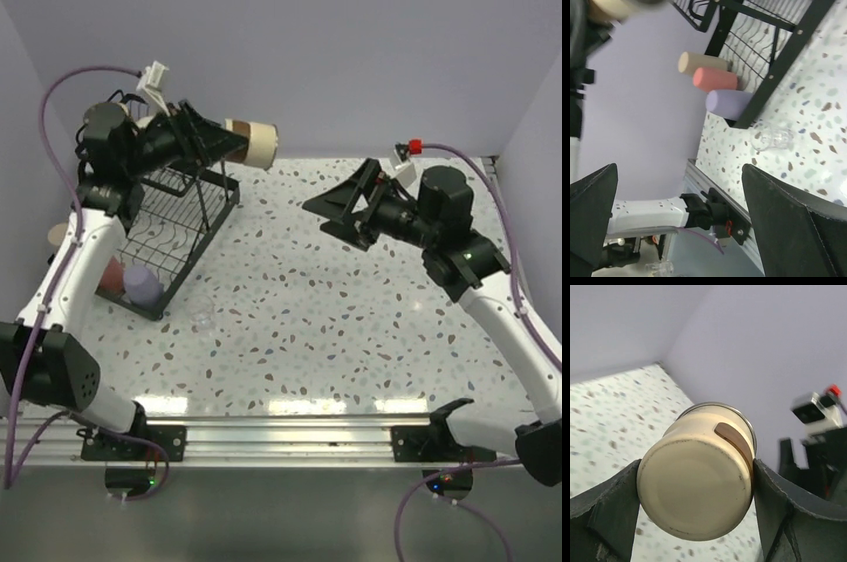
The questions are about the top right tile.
fingertip distance (the lavender cup near (730,101)) = 410mm.
